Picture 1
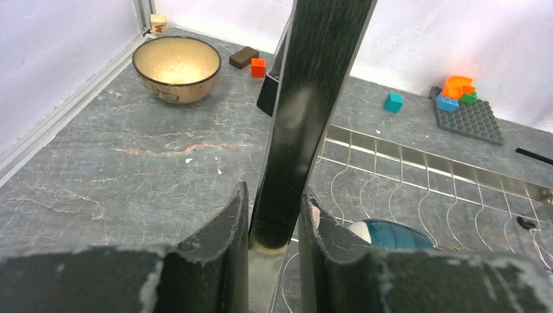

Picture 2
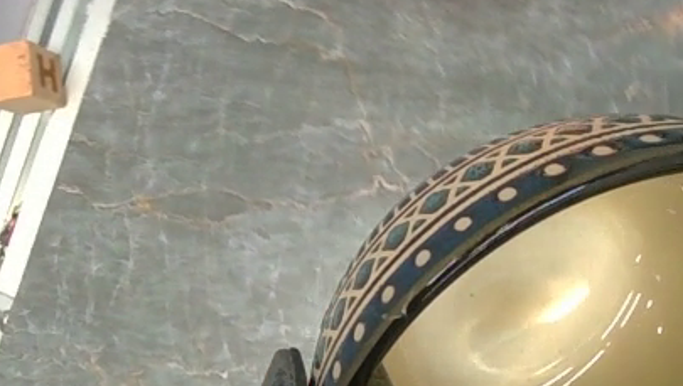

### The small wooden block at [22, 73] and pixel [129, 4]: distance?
Somewhere around 65 millimetres.

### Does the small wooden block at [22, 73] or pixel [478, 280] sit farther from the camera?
It would be the small wooden block at [22, 73].

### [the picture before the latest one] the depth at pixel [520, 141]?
558 millimetres from the camera.

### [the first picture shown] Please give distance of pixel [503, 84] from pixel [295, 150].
Just about 672 millimetres.

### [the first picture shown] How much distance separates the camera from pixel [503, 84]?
Its depth is about 574 millimetres.

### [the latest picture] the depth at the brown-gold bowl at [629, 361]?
The brown-gold bowl at [629, 361] sits about 166 millimetres away.

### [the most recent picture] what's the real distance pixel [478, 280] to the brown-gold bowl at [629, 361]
approx 41 millimetres

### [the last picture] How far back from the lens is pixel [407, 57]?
356 millimetres from the camera.

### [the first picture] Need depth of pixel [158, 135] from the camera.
About 415 millimetres from the camera.

